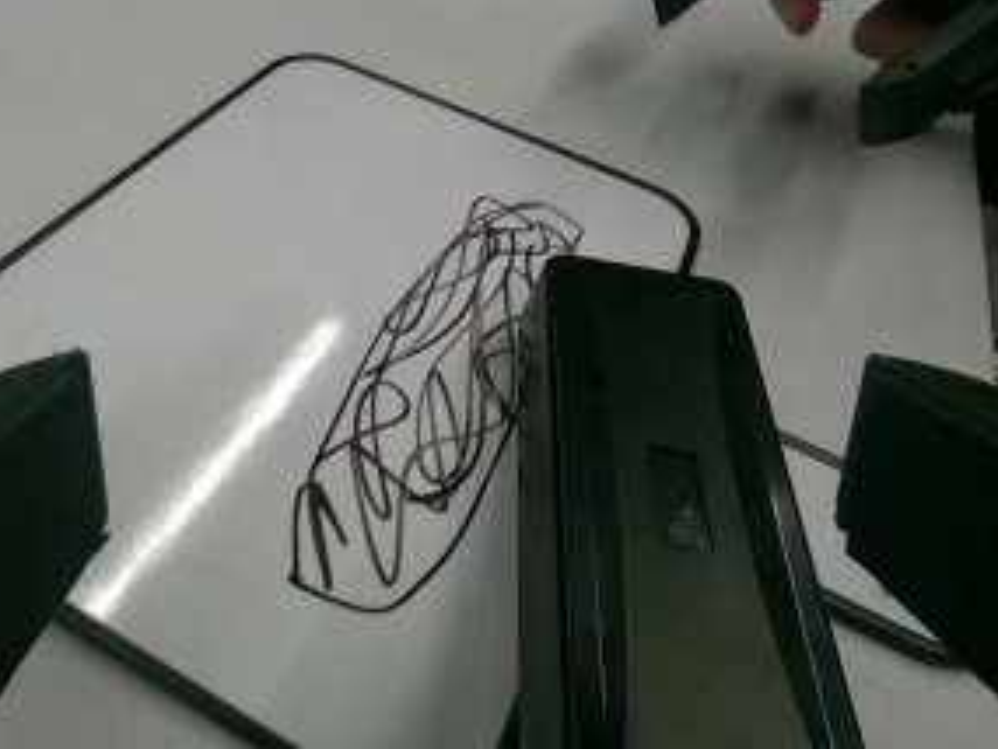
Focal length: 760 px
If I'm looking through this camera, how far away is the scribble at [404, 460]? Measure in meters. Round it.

0.17 m

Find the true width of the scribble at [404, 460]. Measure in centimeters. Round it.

4 cm

